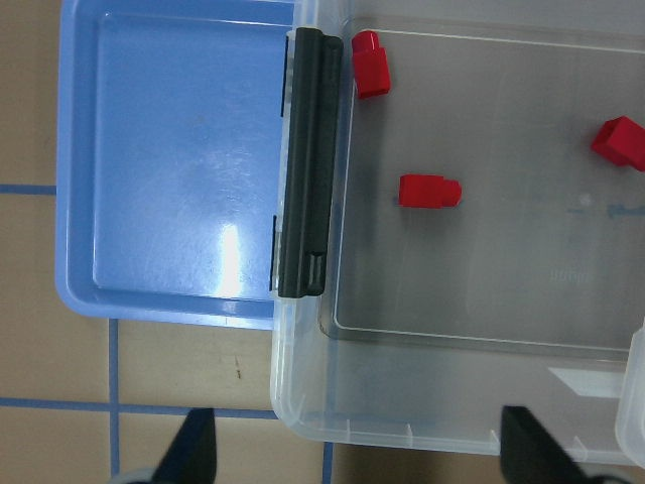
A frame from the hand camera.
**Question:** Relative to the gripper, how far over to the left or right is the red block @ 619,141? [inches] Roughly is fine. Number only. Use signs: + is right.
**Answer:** +11

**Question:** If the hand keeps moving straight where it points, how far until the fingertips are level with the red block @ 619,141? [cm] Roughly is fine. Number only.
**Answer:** 31

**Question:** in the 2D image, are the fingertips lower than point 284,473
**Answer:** no

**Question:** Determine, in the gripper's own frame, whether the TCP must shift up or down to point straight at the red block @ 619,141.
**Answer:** up

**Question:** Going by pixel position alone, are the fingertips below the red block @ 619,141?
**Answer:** yes

